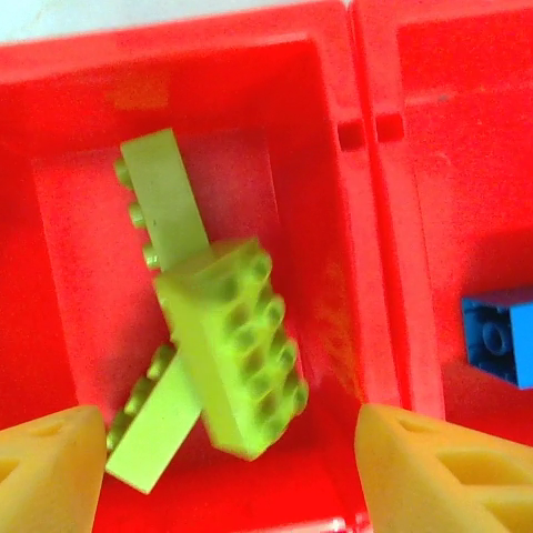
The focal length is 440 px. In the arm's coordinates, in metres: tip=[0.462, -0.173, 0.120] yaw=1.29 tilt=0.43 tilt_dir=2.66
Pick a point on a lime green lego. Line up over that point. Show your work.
Lime green lego: pixel (228, 344)
Spot straight below the gripper: (218, 379)
Offset right in the image ≈ 0.003 m
Offset up in the image ≈ 0.010 m
Image right, in the arm's axes = (cos(yaw), sin(yaw)) = (cos(1.29), sin(1.29)) = (0.277, 0.961)
Image up, in the arm's axes = (-sin(yaw), cos(yaw)) = (-0.961, 0.277)
Move = offset right × image right + offset up × image up = 0.003 × (0.277, 0.961) + 0.010 × (-0.961, 0.277) = (-0.009, 0.006) m
Target = tip + move = (0.462, -0.173) + (-0.009, 0.006) = (0.453, -0.167) m
Distance to move = √((-0.009)² + 0.006²) = 0.011 m
Lined up before the move (within 0.02 m)? 0.011 < 0.02, so yes
